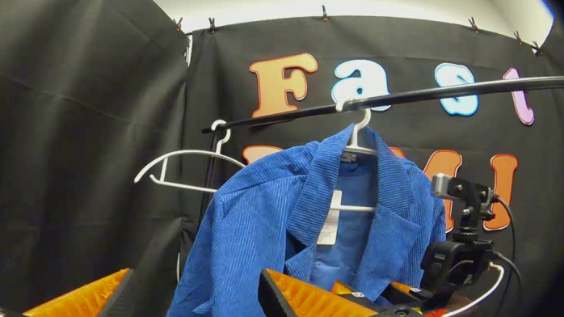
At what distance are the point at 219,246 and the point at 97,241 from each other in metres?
0.511

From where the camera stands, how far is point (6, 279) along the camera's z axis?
0.245 metres

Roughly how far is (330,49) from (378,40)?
0.684 feet

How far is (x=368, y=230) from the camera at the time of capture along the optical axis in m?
0.369

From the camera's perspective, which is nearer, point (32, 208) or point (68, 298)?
point (68, 298)

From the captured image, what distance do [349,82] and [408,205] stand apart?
2.050 feet

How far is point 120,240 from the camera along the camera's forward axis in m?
0.648

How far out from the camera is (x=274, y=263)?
1.001ft

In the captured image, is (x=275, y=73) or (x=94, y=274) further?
(x=275, y=73)

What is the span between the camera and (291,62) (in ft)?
3.083

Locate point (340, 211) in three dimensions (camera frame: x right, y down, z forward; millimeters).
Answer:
(92, 88, 376)

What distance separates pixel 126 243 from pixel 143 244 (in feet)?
0.298

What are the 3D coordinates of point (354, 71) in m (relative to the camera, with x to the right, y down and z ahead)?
(0.279, -0.340, 0.863)

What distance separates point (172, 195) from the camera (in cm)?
94.0

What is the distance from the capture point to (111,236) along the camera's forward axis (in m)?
0.611

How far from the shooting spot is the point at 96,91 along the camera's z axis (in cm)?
55.5

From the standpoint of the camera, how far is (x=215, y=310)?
0.263 metres

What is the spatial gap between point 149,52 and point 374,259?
0.994 m

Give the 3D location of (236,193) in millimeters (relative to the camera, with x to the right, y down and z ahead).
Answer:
(-58, 52, 332)

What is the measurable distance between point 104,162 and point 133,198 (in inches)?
7.39

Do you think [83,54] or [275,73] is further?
[275,73]

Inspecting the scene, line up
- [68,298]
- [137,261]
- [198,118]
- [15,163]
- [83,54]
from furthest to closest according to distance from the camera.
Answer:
[198,118]
[137,261]
[83,54]
[15,163]
[68,298]

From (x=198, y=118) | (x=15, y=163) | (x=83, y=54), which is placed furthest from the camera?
(x=198, y=118)
